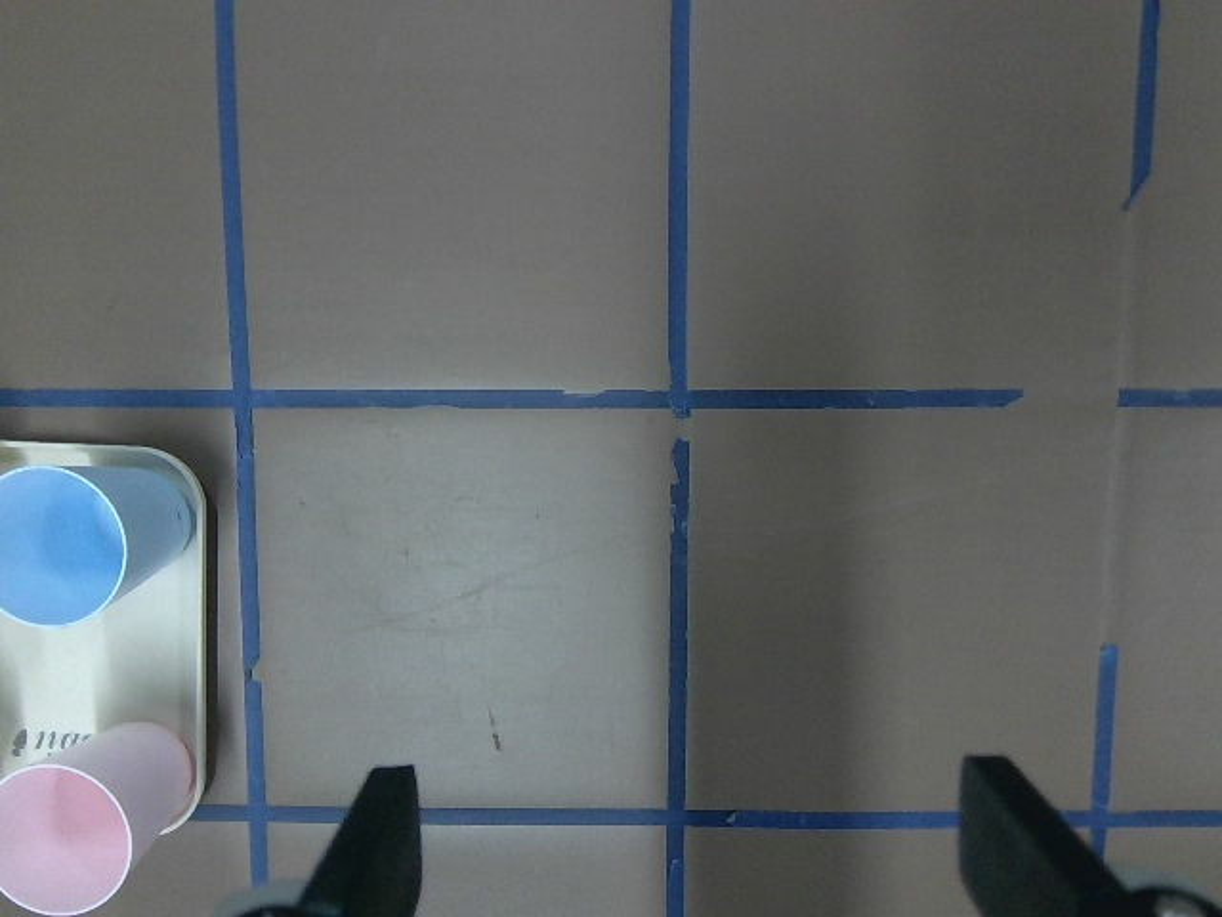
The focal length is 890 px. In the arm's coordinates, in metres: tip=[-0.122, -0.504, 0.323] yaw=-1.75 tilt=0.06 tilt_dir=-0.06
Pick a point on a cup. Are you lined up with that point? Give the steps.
Cup: at (86, 533)
Spot straight below the gripper: (648, 530)
Error right in the picture ≈ -0.293 m
Error up in the picture ≈ 0.009 m
Picture right, in the arm's axes = (cos(yaw), sin(yaw)) = (cos(-1.75), sin(-1.75)) = (-0.178, -0.984)
Picture up, in the arm's axes = (-sin(yaw), cos(yaw)) = (0.984, -0.178)
Move = error right × picture right + error up × picture up = -0.293 × (-0.178, -0.984) + 0.009 × (0.984, -0.178) = (0.061, 0.287) m
Goal = tip + move = (-0.122, -0.504) + (0.061, 0.287) = (-0.061, -0.217) m
Length of the move = √(0.061² + 0.287²) = 0.293 m
Lined up (within 0.02 m)? 0.293 ≥ 0.02, so no
